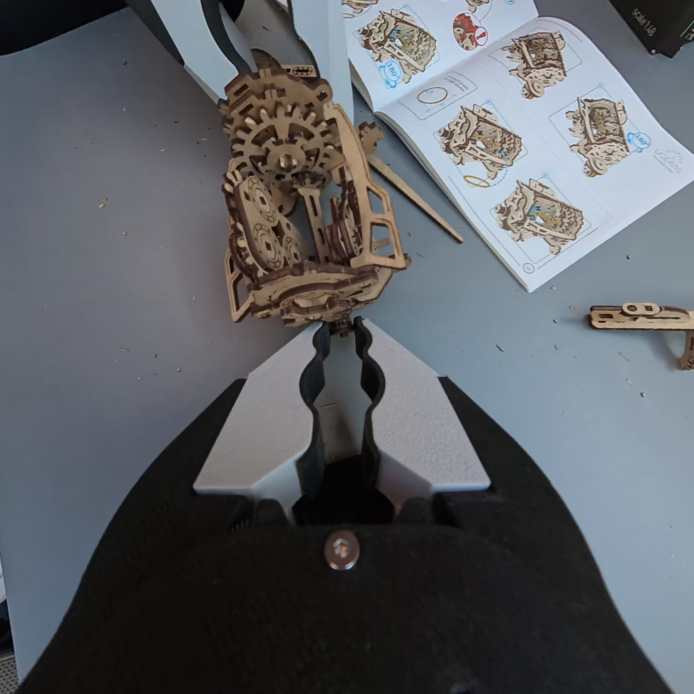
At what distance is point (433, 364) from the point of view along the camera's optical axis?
15.6 centimetres

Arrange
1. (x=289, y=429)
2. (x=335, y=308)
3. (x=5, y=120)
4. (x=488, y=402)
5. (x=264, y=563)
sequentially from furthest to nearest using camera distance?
(x=5, y=120), (x=488, y=402), (x=335, y=308), (x=289, y=429), (x=264, y=563)

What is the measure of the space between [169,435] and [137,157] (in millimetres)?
178

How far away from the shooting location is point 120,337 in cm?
16.2

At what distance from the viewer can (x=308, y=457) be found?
7.1cm

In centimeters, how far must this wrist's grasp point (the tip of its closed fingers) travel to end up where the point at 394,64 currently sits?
17.5

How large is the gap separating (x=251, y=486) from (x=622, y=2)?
0.368 metres

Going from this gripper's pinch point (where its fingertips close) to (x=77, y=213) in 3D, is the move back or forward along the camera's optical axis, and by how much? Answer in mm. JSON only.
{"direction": "forward", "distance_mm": 26}

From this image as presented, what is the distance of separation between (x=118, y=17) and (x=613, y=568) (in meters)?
0.457

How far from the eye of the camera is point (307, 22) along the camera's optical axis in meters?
0.123

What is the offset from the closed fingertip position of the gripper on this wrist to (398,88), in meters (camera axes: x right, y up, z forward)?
(0.035, 0.156, 0.037)

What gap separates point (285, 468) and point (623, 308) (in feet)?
0.576

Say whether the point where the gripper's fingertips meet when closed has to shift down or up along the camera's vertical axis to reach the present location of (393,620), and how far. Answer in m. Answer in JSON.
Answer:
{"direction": "down", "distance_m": 0.053}

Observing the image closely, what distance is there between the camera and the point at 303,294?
10.5cm

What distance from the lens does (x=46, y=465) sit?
0.148m

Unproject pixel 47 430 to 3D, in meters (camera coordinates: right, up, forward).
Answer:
(-0.157, -0.044, 0.152)

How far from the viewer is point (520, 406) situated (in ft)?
0.495

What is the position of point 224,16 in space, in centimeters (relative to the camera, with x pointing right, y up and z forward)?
(-6.0, 16.2, 14.3)

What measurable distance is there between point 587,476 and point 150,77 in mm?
361

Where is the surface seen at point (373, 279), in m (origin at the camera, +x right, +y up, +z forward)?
(0.010, 0.025, 0.106)

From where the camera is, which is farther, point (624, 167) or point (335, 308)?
point (624, 167)

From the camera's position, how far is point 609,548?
0.446 ft

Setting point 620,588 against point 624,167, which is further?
point 624,167

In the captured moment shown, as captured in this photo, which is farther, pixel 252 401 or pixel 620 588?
pixel 620 588

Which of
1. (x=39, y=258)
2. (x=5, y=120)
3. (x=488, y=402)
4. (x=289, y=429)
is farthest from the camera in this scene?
(x=5, y=120)

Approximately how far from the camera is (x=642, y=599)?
13.1 cm

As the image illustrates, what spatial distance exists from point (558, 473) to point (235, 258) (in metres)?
0.178
